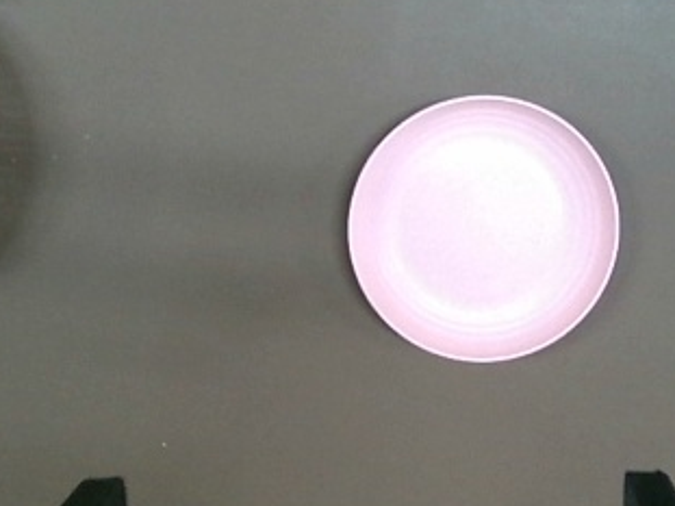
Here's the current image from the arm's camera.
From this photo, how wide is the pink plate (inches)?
7.8 inches
